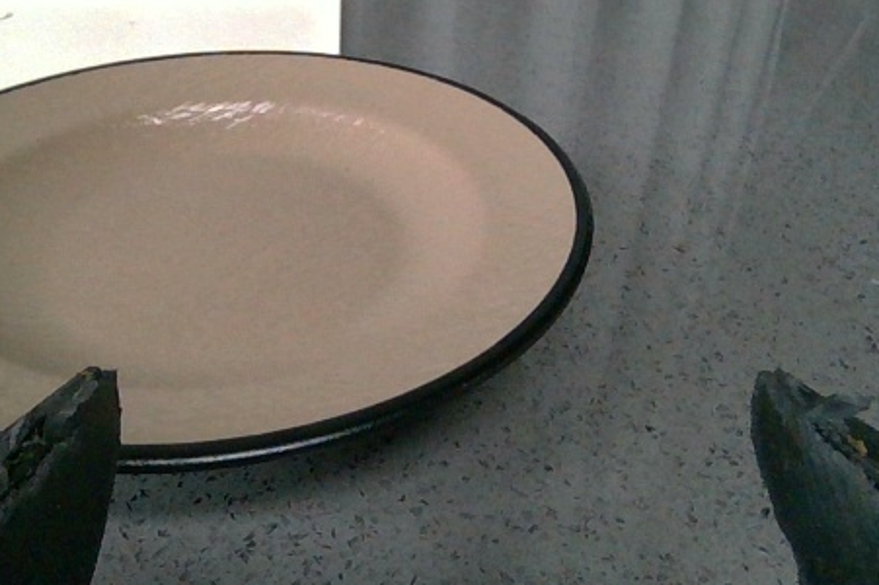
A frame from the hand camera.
Would you say the plate at (x=297, y=242) is less than 4 inches from the gripper's fingertips? Answer in JSON. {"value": false}
